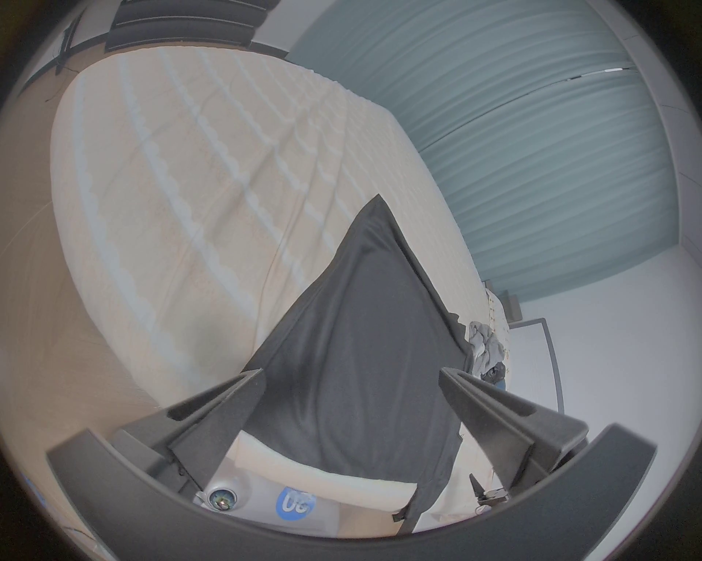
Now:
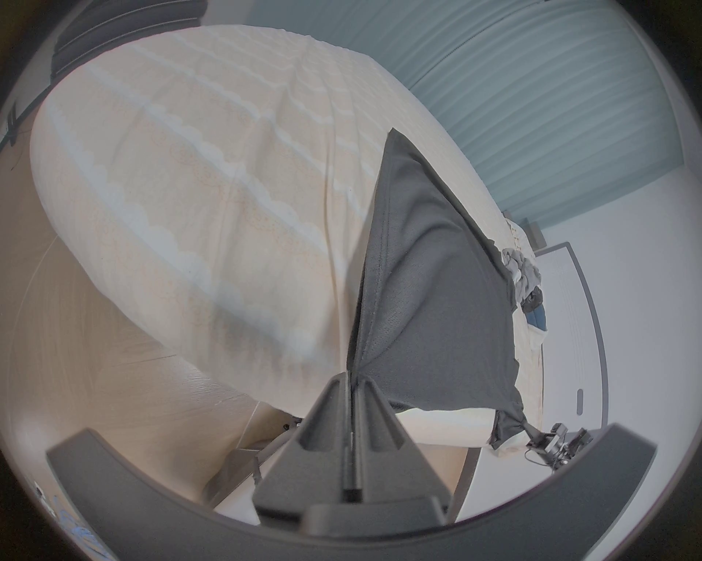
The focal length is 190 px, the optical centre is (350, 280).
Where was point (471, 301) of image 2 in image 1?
[405, 379]
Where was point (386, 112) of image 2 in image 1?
[377, 177]
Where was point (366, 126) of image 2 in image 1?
[346, 192]
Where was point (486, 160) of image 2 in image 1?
[477, 230]
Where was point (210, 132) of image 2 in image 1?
[186, 187]
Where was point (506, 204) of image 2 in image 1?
[489, 274]
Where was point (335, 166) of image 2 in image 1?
[291, 237]
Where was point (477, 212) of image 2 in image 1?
[449, 284]
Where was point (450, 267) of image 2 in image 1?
[386, 345]
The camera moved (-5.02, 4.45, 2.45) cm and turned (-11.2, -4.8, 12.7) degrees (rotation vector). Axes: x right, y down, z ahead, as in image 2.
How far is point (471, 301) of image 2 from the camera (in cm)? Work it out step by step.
Same point in image 1: (405, 379)
Lens distortion: too large to triangulate
Depth by eye ≈ 26.4 cm
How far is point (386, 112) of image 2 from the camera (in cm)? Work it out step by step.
Same point in image 1: (377, 177)
Lens distortion: too large to triangulate
Depth by eye ≈ 35.7 cm
